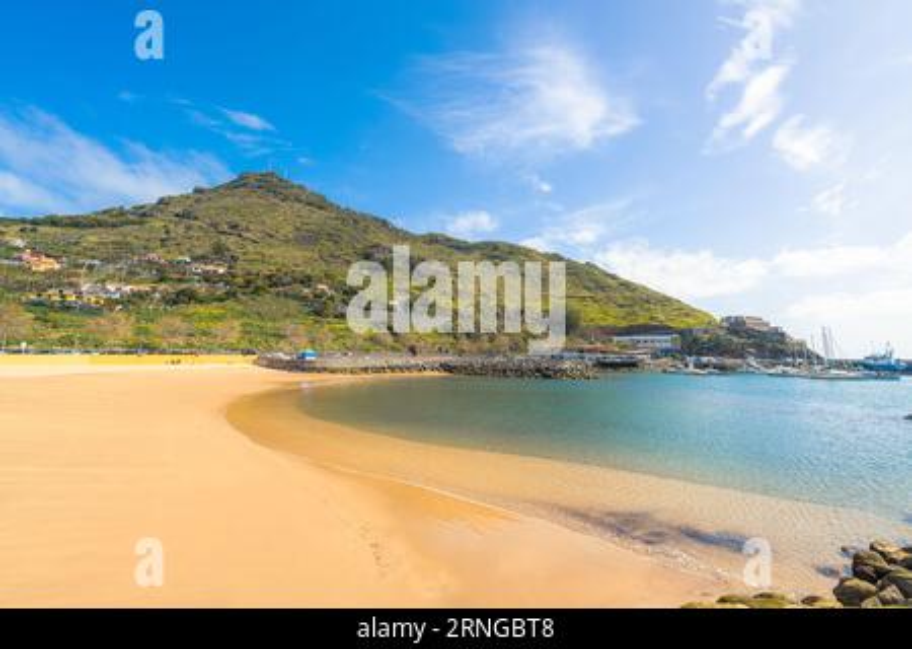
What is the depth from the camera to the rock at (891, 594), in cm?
626.8
